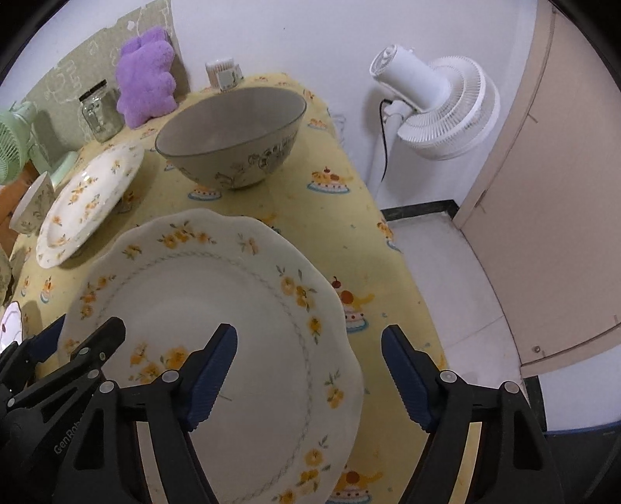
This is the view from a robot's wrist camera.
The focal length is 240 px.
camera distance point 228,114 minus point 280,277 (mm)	60
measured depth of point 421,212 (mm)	1082
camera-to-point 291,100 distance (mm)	170
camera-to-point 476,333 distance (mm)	814
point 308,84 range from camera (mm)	458
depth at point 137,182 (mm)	227
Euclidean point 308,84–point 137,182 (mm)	459
